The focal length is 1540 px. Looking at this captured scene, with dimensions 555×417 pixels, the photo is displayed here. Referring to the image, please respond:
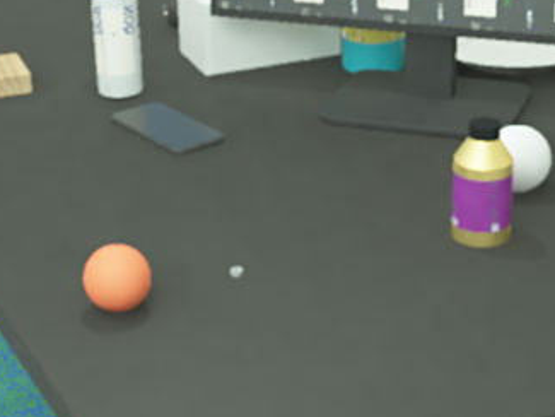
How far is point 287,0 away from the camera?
1799mm

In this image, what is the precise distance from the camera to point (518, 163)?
1.537m

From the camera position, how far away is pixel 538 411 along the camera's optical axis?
3.949 ft

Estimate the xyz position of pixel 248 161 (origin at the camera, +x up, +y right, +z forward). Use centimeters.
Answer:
(5.1, -3.1, 166.6)

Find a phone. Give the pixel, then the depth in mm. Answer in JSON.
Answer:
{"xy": [168, 129], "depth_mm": 1735}

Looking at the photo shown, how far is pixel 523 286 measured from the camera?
4.567 feet

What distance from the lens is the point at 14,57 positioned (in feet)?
6.300

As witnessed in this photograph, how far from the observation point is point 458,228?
57.91 inches

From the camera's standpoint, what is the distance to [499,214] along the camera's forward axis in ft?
4.773

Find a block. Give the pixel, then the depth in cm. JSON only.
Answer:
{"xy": [5, 76], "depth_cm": 185.8}

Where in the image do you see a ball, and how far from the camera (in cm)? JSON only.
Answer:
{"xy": [116, 277], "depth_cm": 132.9}

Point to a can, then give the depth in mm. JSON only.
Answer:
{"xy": [116, 40], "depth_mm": 1810}

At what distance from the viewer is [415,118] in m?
1.740

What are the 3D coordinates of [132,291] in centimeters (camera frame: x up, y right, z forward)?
(-7.2, -12.6, 133.5)
